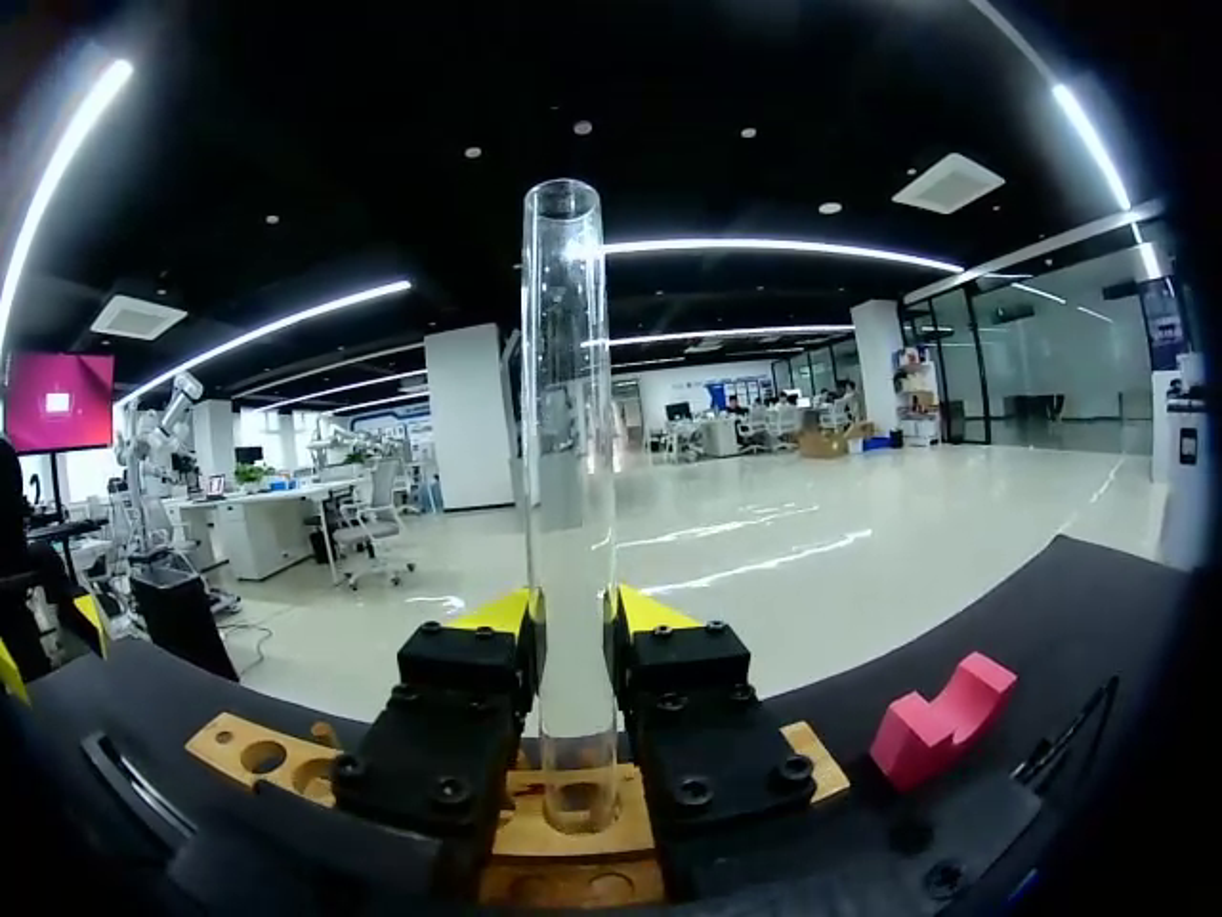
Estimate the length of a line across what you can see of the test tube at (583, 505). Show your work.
Real size ≈ 2.0 cm
Opposite edges: (528, 506), (614, 505)
Apparent size = √((614 - 528)² + (506 - 505)²) = 86 px
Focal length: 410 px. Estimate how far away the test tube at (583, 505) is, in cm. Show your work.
Distance from the camera = focal length · real size / apparent size = 410 · 2.0 / 86 = 9.5 cm
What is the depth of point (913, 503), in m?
2.550
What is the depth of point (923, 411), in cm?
418.9
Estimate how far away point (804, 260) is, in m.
4.023
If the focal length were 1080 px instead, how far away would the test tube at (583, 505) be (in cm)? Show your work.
Distance from the camera = focal length · real size / apparent size = 1080 · 2.0 / 86 = 25.1 cm
